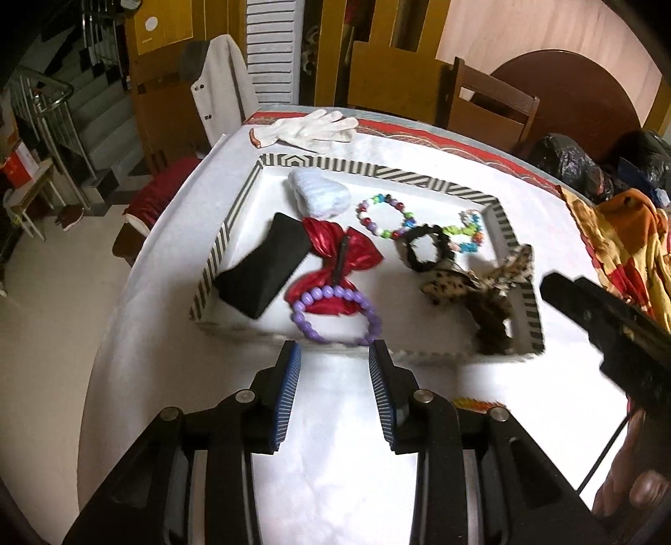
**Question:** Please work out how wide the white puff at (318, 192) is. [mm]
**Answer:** Somewhere near 50mm.

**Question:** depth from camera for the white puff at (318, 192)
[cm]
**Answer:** I'd say 24.8cm.

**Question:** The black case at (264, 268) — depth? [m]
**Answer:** I'd say 0.214m.

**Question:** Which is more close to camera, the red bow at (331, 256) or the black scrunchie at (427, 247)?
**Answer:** That would be the red bow.

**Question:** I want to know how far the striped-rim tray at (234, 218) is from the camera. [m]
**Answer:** 0.246m from the camera.

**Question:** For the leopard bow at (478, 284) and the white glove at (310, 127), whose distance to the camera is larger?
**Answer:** The white glove, it's more distant.

